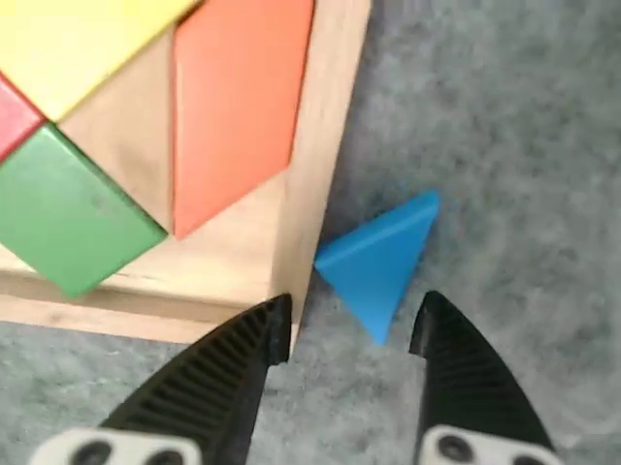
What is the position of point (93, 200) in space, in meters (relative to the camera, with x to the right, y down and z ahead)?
(-0.052, -0.008, 0.100)

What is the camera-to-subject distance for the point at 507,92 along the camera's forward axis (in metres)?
0.093

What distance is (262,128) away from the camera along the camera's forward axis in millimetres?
91

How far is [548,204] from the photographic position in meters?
0.105

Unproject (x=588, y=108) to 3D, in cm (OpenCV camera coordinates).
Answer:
(5.7, -2.7, 9.4)

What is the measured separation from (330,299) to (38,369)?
0.100 meters

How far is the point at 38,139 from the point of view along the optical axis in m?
0.092

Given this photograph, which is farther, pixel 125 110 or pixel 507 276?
pixel 507 276

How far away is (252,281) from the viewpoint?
4.77 inches

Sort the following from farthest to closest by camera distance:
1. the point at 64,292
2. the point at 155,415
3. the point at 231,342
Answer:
the point at 64,292
the point at 231,342
the point at 155,415

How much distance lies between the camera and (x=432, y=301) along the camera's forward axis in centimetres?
11.5

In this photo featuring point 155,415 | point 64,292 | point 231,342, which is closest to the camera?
point 155,415

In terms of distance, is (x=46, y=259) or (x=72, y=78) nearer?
(x=72, y=78)

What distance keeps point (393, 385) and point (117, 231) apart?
9.3cm

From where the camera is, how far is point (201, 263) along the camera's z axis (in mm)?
118

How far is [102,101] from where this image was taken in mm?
89

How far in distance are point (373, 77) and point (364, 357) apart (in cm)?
8.3

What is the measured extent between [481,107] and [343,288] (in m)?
0.053

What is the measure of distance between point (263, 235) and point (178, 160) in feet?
0.095

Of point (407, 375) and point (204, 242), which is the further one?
point (407, 375)

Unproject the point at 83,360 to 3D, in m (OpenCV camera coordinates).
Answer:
(-0.075, 0.041, 0.140)

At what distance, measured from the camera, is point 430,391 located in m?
0.088
